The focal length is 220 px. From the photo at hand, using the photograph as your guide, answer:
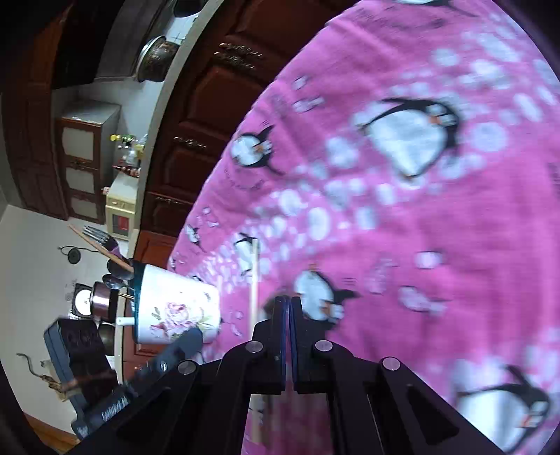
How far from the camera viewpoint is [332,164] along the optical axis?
131 millimetres

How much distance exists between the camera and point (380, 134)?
9.9 cm

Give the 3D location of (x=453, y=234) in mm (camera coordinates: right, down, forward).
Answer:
(73, -6, 70)

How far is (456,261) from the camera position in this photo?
0.221 ft

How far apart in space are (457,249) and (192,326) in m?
0.285

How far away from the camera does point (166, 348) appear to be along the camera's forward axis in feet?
0.454

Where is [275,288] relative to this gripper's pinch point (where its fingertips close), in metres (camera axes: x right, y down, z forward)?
(-0.007, -0.004, 0.047)

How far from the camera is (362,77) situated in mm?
91

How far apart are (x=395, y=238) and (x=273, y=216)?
0.114 meters

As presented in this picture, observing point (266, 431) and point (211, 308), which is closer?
point (266, 431)

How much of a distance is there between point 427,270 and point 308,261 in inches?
3.20

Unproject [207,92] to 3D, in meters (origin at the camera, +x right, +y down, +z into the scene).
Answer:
(-0.268, -0.561, 0.593)

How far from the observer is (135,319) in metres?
0.208

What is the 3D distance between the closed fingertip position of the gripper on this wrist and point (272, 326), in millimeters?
33

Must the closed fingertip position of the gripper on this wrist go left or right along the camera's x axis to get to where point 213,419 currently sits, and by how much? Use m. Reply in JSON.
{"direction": "left", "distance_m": 0.020}

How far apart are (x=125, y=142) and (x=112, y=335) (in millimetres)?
1151

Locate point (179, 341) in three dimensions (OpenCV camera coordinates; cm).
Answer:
(-8.1, 7.2, 14.4)

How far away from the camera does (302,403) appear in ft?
0.384

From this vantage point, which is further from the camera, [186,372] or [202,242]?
[202,242]

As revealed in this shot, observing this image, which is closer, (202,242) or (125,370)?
(202,242)

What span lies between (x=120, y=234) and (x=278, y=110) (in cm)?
191.0

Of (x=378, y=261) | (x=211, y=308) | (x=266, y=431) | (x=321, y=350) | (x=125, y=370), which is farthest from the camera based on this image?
(x=125, y=370)

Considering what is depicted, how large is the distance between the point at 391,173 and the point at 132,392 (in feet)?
0.676

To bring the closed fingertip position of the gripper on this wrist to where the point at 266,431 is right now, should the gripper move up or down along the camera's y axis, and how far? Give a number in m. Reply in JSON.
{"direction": "down", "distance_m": 0.123}

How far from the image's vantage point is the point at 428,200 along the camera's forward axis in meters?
0.083

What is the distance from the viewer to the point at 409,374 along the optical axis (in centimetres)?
5.8

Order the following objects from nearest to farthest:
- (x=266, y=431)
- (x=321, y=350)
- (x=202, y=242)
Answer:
(x=321, y=350) → (x=266, y=431) → (x=202, y=242)
